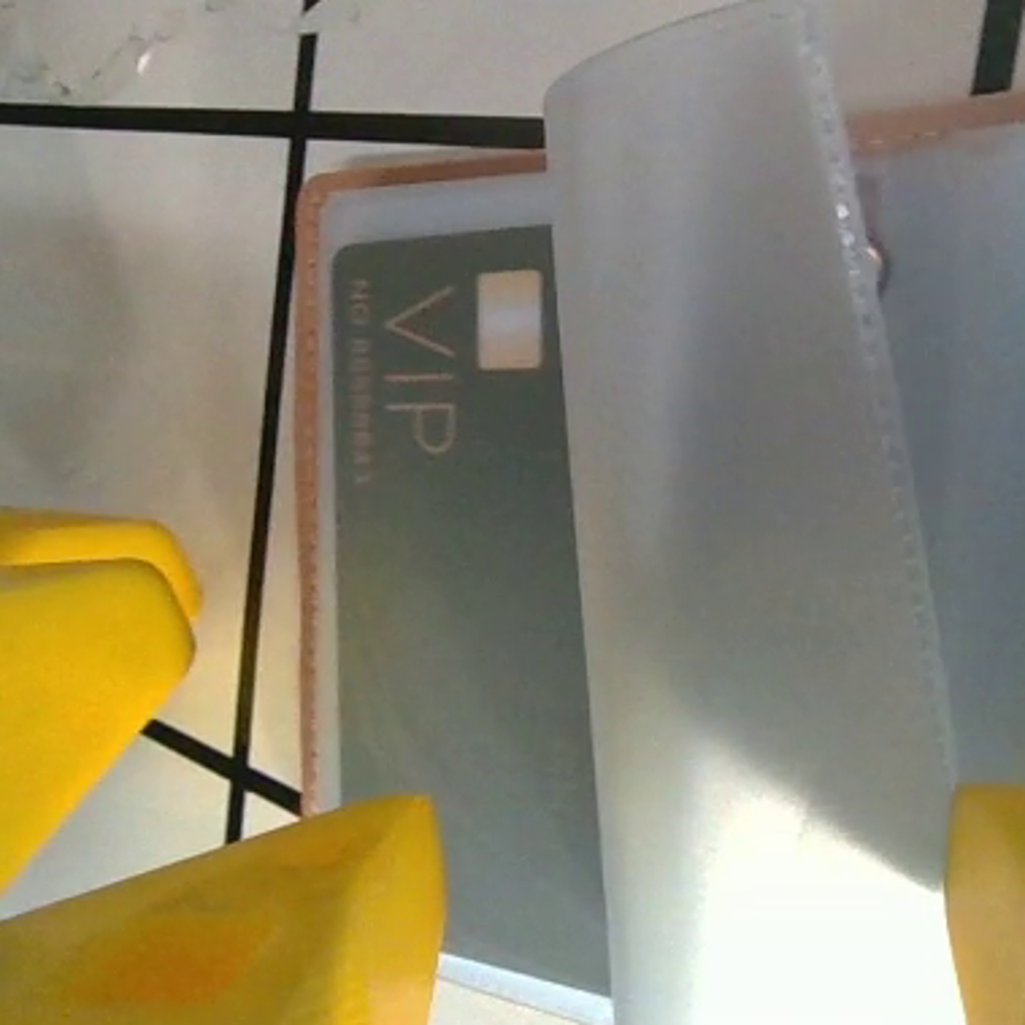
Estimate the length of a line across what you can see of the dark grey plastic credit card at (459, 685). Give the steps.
Real size ≈ 8.6 cm
Edge pixels: (425, 239), (481, 962)
Size in pixels = √((481 − 425)² + (962 − 239)²) = 725 px
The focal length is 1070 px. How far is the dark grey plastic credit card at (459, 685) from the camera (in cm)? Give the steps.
Distance = focal length × real size / size in pixels = 1070 × 8.6 / 725 = 12.7 cm
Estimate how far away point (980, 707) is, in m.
0.099
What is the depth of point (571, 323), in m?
0.104
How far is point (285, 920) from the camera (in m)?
0.069
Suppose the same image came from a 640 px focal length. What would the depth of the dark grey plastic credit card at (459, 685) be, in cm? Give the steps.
Distance = focal length × real size / size in pixels = 640 × 8.6 / 725 = 7.6 cm
